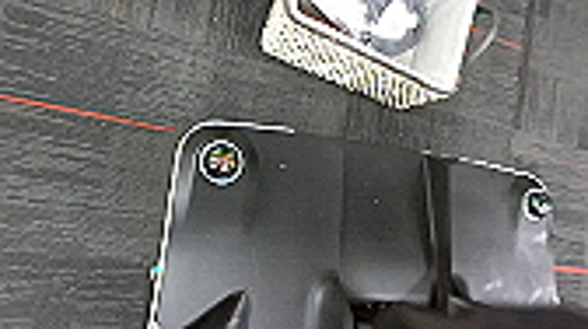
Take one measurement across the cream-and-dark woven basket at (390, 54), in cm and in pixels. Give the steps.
Physical size: about 39.4 cm
Edges: (271, 54), (460, 54)
Apparent size = 460 - 271 = 189 px
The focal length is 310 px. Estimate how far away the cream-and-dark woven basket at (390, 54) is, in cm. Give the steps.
Depth = focal length * physical size / apparent size = 310 * 39.4 / 189 = 64.6 cm
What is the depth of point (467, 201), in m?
0.52
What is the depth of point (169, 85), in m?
0.64
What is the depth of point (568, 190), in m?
0.98
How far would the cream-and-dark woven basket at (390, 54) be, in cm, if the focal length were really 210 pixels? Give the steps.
Depth = focal length * physical size / apparent size = 210 * 39.4 / 189 = 43.8 cm
